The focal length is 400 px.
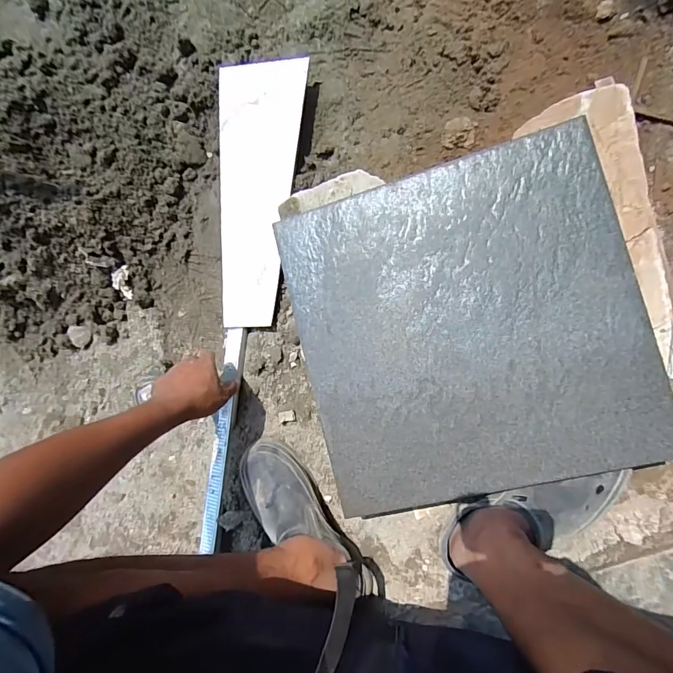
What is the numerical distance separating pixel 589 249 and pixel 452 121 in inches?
10.83

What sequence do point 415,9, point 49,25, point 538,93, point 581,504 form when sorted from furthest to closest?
point 49,25
point 415,9
point 538,93
point 581,504

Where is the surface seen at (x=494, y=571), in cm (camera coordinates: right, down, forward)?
(16.6, 24.5, 40.7)

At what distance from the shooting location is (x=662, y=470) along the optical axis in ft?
1.571

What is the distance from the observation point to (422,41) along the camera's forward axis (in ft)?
1.963

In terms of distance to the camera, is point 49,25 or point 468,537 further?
point 49,25

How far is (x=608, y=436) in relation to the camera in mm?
433

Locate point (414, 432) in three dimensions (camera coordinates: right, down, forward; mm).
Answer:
(97, 119, 485)

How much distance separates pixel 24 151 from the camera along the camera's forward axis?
0.661m

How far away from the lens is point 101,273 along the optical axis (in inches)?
26.53

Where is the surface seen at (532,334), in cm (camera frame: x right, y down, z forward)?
(22.9, -0.2, 45.5)

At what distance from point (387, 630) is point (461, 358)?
0.317m

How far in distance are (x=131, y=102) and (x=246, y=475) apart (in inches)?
25.16

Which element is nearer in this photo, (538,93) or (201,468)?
(538,93)

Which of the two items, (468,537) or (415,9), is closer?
(468,537)

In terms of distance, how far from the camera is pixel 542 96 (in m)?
0.545

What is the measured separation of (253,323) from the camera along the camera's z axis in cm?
61.7

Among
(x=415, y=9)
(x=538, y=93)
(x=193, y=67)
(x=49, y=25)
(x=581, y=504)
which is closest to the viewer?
(x=581, y=504)

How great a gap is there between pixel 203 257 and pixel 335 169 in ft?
0.856

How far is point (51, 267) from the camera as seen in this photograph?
661mm

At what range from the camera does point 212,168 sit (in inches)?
26.55

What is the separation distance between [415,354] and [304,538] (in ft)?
0.922

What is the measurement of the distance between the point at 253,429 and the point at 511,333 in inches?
15.85
